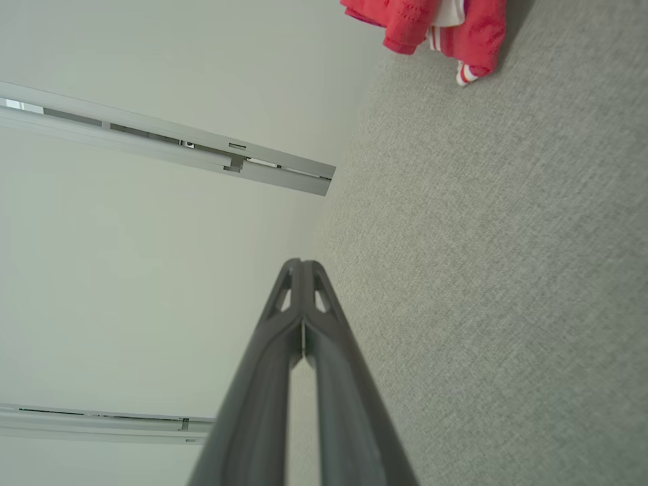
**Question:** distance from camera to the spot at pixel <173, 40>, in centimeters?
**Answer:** It's 51 centimeters away.

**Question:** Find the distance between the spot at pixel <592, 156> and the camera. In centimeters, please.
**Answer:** It's about 13 centimeters away.

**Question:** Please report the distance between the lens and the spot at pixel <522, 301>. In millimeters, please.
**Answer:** The camera is 152 millimeters from the spot at pixel <522, 301>.

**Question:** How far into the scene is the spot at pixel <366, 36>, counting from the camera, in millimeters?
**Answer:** I'd say 586 millimeters.

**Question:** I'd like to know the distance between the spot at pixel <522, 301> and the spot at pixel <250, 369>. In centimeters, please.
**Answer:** Approximately 13 centimeters.

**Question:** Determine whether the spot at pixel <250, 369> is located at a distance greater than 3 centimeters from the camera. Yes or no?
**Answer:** yes

